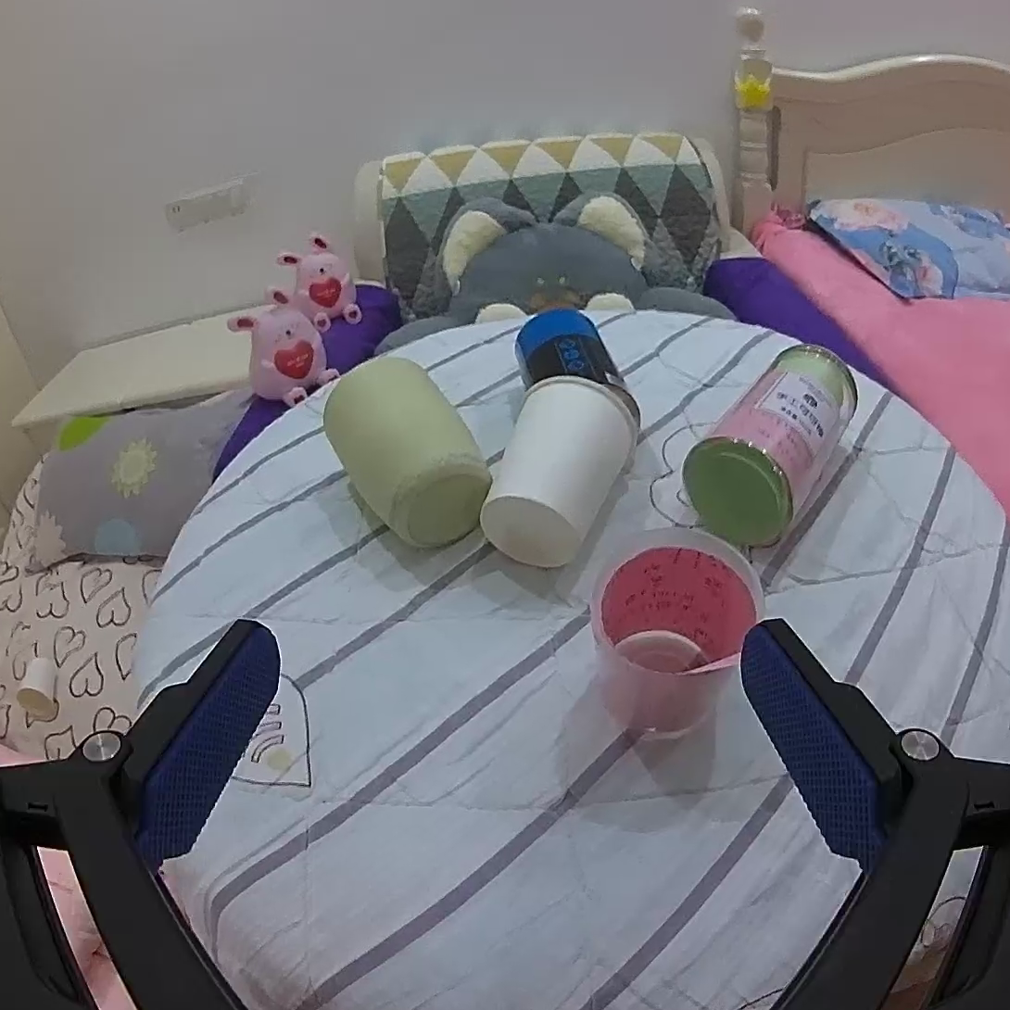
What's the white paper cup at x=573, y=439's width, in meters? Around 0.059 m, I'd say.
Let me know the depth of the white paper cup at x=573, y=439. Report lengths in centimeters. I'd estimate 29.5 cm.
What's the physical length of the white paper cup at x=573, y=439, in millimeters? It measures roughly 105 mm.
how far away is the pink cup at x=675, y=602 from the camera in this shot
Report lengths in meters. Somewhere near 0.240 m.
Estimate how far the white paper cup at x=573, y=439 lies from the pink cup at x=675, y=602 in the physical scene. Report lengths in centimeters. About 10.0 cm.
